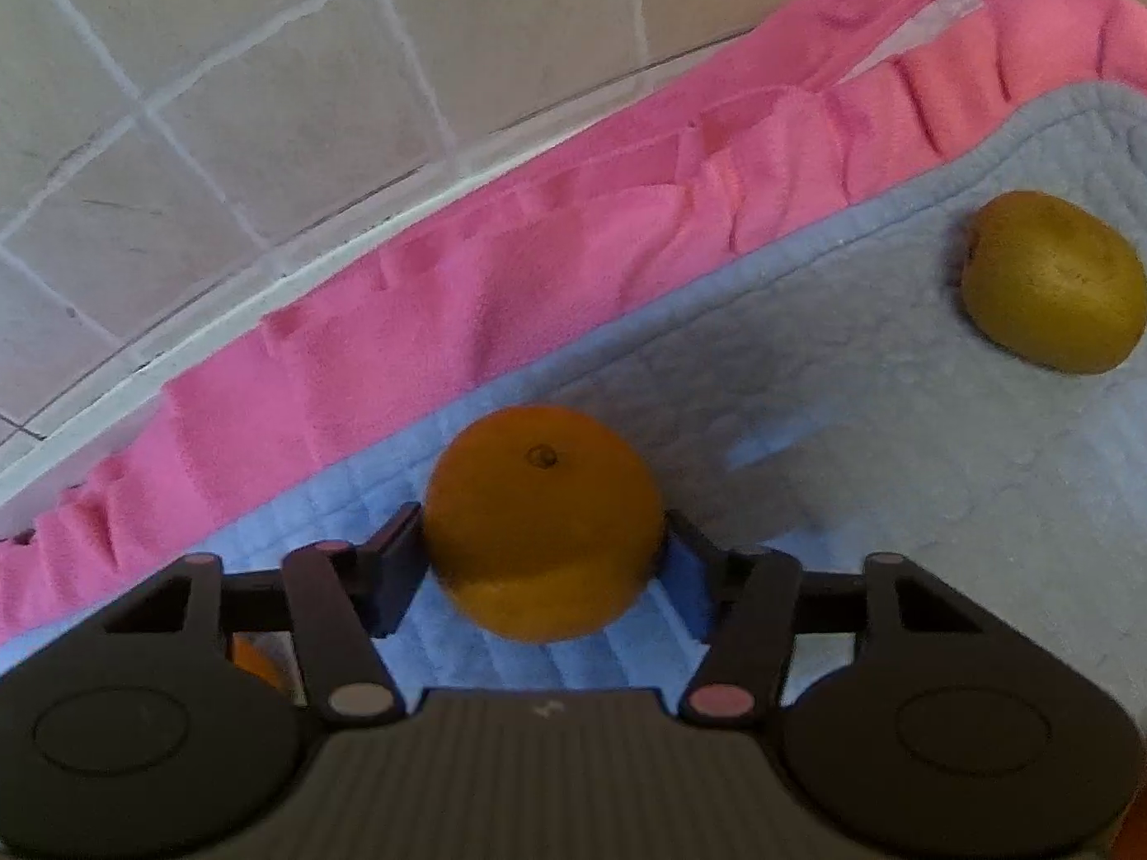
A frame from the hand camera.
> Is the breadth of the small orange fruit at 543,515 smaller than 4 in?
Yes
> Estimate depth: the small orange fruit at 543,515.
Around 11.5 cm.
